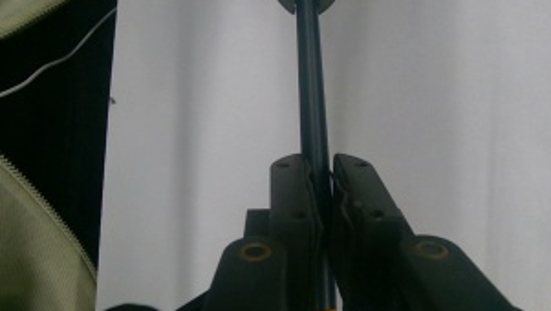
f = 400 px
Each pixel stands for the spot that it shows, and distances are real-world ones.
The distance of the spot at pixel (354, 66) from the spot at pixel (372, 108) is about 2.4 cm.
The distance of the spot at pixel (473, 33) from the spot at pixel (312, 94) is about 16.0 cm.
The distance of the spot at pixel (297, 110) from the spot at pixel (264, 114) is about 1.7 cm.
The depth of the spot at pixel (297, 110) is 20.4 cm.
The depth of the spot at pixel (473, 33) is 21.4 cm.
